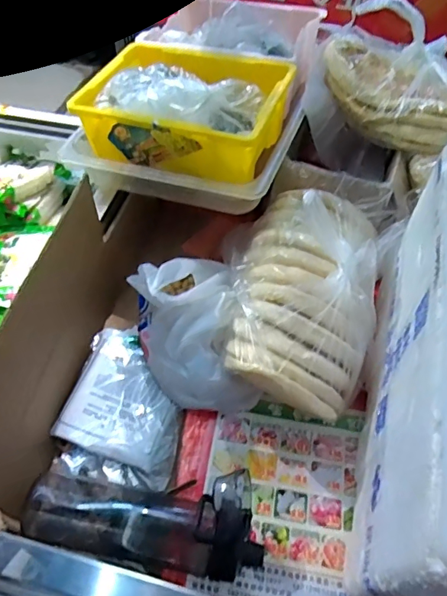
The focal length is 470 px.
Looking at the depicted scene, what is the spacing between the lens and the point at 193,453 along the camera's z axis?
0.607m

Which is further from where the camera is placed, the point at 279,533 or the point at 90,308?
the point at 90,308

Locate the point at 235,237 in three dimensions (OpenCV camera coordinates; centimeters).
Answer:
(1.7, -9.0, 69.5)

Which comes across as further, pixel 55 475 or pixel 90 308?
pixel 90 308

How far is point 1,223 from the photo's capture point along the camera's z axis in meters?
0.995

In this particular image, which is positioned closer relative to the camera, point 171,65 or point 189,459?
point 189,459

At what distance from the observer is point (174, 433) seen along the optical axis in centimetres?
61.5

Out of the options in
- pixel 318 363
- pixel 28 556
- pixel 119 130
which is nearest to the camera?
pixel 28 556

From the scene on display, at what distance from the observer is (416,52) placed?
2.424 feet

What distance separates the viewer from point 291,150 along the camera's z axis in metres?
0.863

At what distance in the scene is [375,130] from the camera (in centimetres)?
75.7

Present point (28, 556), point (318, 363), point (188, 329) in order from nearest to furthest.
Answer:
point (28, 556), point (318, 363), point (188, 329)

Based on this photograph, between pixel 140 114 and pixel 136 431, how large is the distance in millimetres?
418

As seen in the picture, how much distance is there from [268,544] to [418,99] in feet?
2.156

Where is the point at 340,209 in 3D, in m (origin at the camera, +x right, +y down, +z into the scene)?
(0.160, -0.122, 0.640)

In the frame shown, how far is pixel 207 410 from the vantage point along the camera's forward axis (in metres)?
0.636

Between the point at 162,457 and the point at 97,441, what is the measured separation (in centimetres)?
8.9

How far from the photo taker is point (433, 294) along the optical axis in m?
0.418

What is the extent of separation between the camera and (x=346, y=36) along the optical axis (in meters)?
0.782

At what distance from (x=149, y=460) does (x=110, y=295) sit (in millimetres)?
266

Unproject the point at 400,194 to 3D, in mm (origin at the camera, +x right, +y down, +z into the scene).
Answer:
(279, -163, 737)

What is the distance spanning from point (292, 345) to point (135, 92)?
427 millimetres

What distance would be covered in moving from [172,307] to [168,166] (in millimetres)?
228
